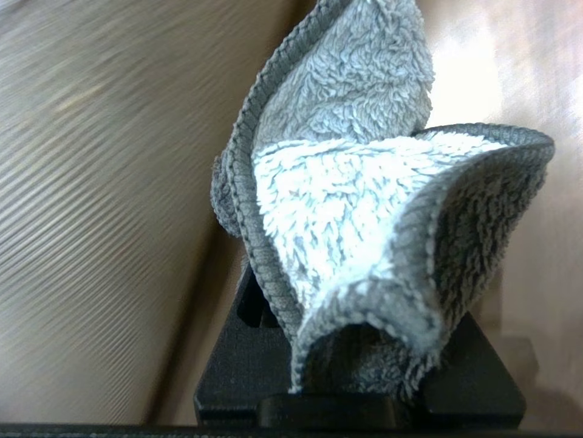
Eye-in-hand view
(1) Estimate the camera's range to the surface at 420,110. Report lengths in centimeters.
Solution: Roughly 11.2 centimeters
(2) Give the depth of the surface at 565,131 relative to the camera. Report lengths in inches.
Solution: Roughly 5.7 inches
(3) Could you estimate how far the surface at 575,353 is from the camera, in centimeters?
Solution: Roughly 15.0 centimeters
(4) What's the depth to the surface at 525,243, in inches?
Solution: Roughly 6.2 inches
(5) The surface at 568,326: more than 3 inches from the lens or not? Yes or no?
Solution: Yes
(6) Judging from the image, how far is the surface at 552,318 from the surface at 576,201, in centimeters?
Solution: Roughly 4.7 centimeters
